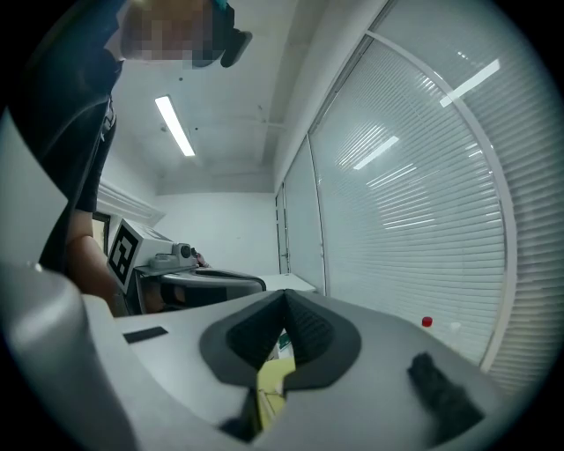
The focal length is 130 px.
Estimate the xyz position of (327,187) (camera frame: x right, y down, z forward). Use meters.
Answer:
(0.365, -0.314, 1.053)

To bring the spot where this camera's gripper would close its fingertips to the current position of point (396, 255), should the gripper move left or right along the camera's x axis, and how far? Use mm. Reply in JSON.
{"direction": "right", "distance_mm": 531}

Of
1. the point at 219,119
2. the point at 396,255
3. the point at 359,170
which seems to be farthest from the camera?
the point at 219,119

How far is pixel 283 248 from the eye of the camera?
8.453 ft

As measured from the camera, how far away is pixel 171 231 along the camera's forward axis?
2576 mm

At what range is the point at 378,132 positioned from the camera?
52.3cm

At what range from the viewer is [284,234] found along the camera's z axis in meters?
2.429

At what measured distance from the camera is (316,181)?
121.6 cm

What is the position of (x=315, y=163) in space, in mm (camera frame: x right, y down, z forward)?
(312, -612, 1230)

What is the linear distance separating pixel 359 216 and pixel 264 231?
2575mm

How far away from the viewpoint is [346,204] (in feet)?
2.754

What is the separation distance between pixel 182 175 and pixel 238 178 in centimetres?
148.7

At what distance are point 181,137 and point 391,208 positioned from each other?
262.1 centimetres

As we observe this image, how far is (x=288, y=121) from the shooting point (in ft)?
6.264

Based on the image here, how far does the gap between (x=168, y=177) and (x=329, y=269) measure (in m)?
4.093

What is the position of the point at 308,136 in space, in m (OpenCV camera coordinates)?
(0.279, -0.973, 1.296)

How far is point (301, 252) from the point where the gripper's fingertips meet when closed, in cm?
157.6

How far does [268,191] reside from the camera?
129.93 inches

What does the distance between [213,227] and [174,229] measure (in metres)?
0.998

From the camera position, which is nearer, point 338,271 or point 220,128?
point 338,271

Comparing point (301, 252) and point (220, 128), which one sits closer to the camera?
point (301, 252)

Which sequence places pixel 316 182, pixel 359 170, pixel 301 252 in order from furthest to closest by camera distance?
1. pixel 301 252
2. pixel 316 182
3. pixel 359 170

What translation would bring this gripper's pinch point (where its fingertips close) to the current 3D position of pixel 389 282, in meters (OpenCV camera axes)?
(0.531, 0.231, 0.413)

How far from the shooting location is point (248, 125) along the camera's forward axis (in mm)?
2165

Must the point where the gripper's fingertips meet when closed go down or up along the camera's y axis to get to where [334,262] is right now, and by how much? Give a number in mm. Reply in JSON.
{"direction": "down", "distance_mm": 242}

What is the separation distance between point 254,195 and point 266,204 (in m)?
0.379

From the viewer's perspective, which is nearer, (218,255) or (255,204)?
(218,255)
